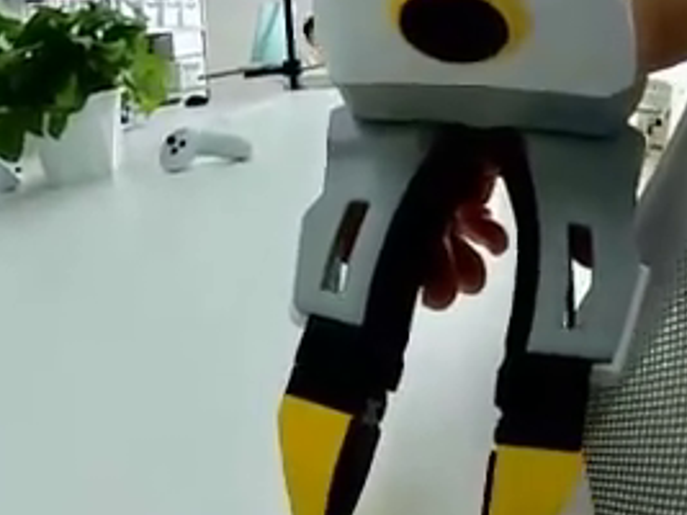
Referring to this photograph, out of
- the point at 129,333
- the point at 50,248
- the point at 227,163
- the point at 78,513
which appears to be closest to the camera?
the point at 78,513

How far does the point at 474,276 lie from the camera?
0.615 feet

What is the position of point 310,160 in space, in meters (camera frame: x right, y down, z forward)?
(-0.043, -0.123, 0.683)

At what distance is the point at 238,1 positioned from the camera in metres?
5.158

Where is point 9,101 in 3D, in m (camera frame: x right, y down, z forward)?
(-0.486, -0.242, 0.663)

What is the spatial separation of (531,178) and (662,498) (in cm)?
11.3

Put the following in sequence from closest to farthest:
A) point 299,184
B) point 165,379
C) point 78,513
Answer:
point 78,513 < point 165,379 < point 299,184

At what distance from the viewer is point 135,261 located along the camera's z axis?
16.08 inches

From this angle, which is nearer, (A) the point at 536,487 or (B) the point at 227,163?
(A) the point at 536,487

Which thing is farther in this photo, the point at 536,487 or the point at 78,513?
the point at 78,513

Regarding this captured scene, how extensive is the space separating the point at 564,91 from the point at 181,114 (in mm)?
1554

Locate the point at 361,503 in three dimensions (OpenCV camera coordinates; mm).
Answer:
(5, 81, 168)

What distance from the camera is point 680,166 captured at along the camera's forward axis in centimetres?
21.0

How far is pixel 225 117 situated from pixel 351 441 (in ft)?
4.078

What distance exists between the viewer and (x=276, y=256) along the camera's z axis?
15.08 inches

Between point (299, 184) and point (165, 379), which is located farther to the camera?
point (299, 184)

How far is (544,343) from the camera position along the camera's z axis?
0.399ft

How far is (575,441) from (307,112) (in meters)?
1.169

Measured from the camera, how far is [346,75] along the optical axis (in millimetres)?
129

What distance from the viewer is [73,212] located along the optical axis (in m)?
0.594

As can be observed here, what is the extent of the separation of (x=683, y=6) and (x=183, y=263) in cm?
34.8

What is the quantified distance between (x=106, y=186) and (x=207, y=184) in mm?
178

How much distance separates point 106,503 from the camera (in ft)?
0.568
